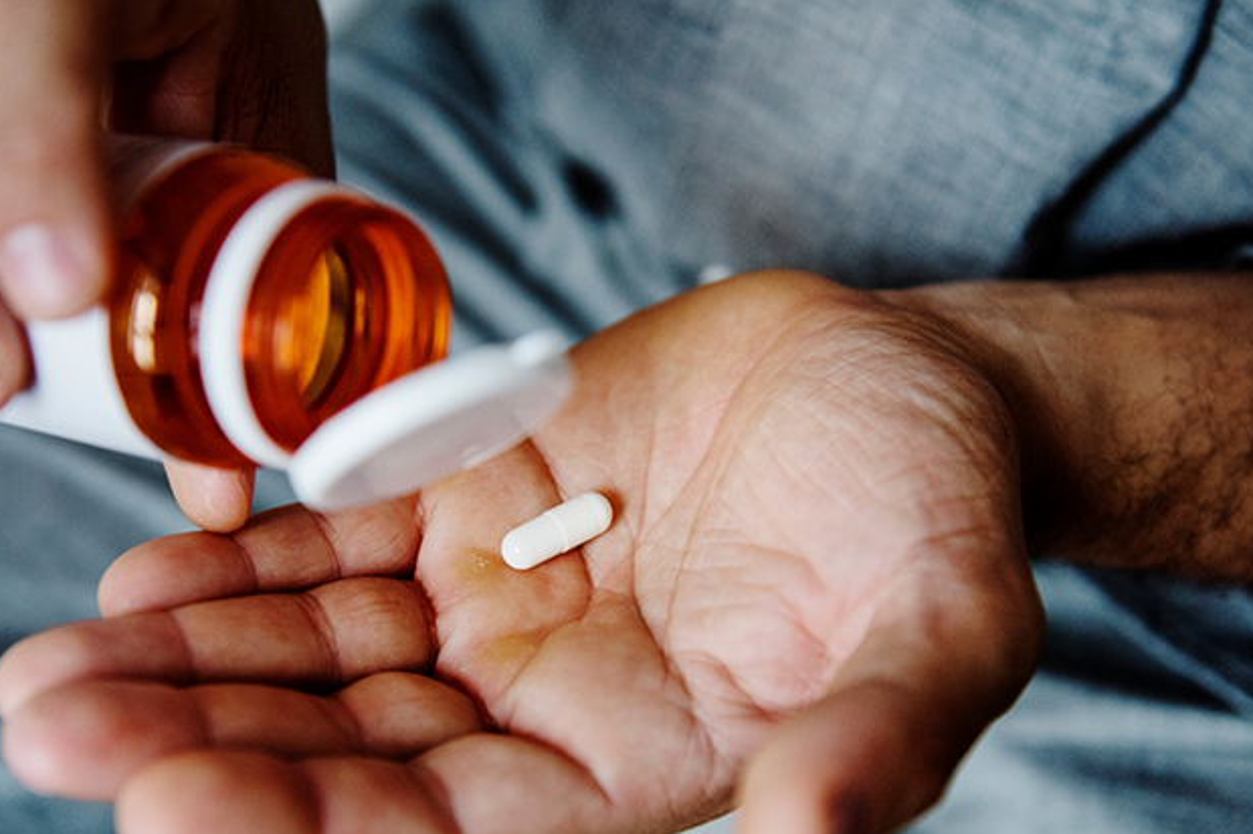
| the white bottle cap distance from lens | 15 cm |
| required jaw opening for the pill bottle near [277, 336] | 4 cm |
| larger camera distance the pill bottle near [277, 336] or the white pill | The white pill |
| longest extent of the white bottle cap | 4 cm |
